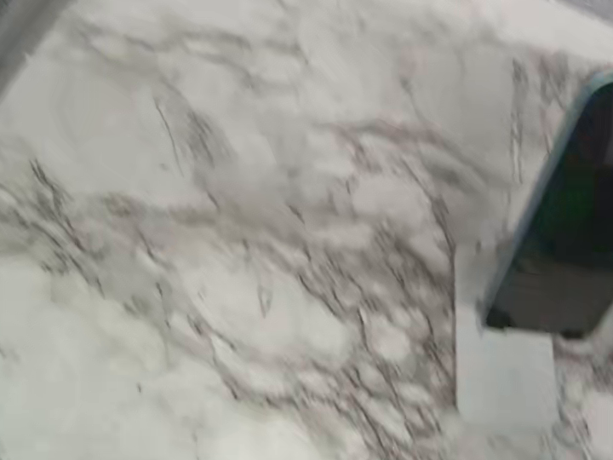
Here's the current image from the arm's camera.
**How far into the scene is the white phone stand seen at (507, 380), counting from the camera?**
About 355mm.

